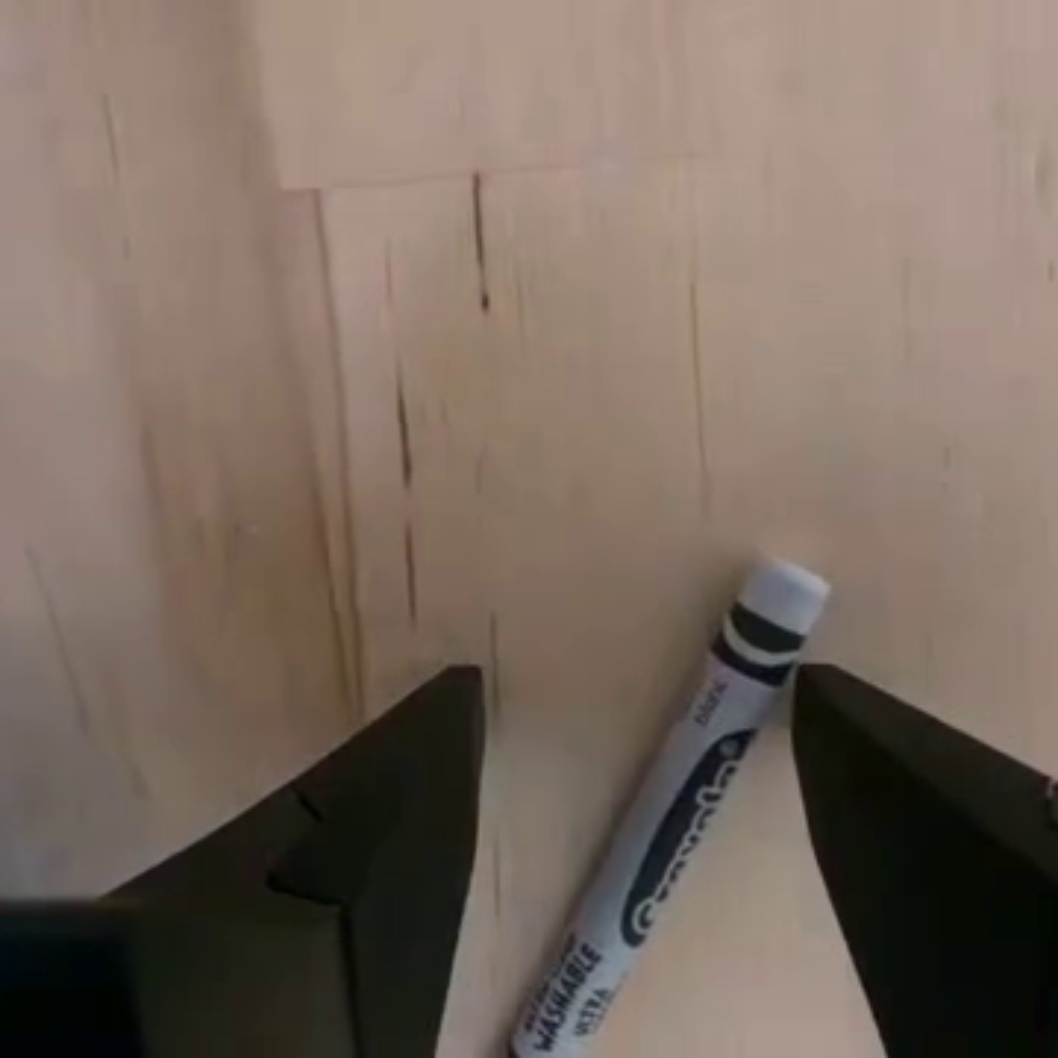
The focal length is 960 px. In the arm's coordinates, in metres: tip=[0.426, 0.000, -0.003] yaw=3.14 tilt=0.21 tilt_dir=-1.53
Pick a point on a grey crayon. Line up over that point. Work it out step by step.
Grey crayon: at (689, 818)
Where the gripper would land: (653, 693)
Offset right in the picture ≈ 0.004 m
Offset up in the picture ≈ -0.014 m
Picture right, in the arm's axes = (cos(yaw), sin(yaw)) = (cos(3.14), sin(3.14)) = (-1.000, 0.002)
Picture up, in the arm's axes = (-sin(yaw), cos(yaw)) = (-0.002, -1.000)
Move = offset right × picture right + offset up × picture up = 0.004 × (-1.000, 0.002) + (-0.014) × (-0.002, -1.000) = (-0.004, 0.014) m
Goal = tip + move = (0.426, 0.000) + (-0.004, 0.014) = (0.422, 0.014) m
Distance to move = √((-0.004)² + 0.014²) = 0.015 m
Lined up before the move (within 0.02 m)? 0.015 < 0.02, so yes
